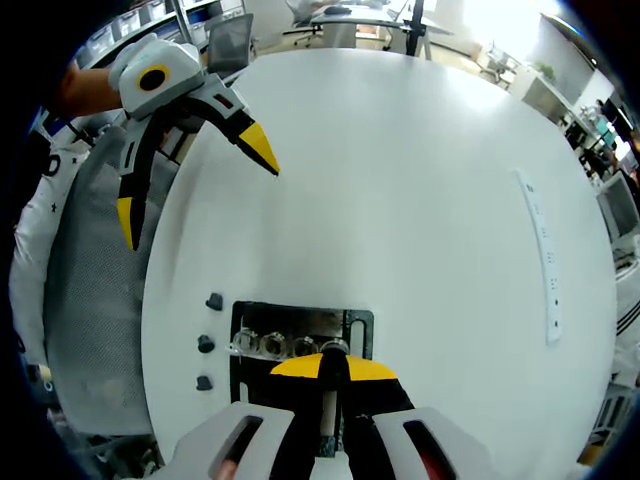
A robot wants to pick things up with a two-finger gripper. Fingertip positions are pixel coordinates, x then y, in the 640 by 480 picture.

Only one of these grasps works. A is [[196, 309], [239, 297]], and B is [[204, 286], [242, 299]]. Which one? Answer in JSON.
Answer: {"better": "A", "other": "blocked"}

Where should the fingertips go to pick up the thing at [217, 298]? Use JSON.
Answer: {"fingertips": [[202, 298], [233, 306]]}

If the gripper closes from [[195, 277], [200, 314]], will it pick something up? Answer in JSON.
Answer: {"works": false, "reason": "misses"}

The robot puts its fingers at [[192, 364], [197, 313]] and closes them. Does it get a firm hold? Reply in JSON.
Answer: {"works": false, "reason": "misses"}

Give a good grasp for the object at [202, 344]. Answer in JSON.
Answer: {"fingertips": [[202, 324], [211, 362]]}

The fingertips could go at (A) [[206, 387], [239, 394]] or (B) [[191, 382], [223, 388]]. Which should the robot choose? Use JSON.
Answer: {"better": "B", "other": "finger_hits_object"}

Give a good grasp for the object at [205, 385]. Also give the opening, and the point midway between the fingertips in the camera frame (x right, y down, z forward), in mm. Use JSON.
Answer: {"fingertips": [[197, 365], [215, 398]], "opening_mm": 41, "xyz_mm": [-135, 139, 171]}

